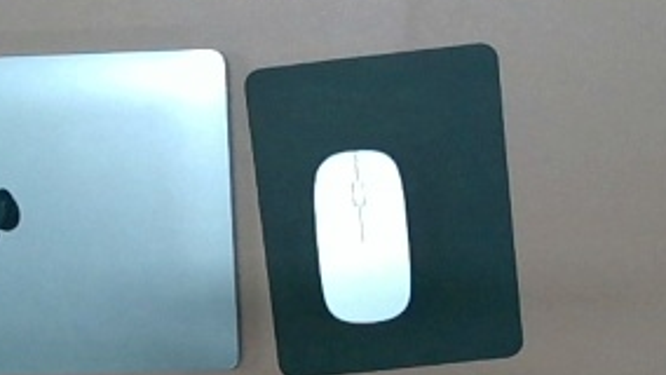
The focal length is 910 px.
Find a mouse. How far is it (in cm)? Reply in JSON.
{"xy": [364, 235], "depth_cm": 59.6}
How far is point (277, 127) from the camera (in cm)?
58.9
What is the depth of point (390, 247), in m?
0.596
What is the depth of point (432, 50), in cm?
58.1
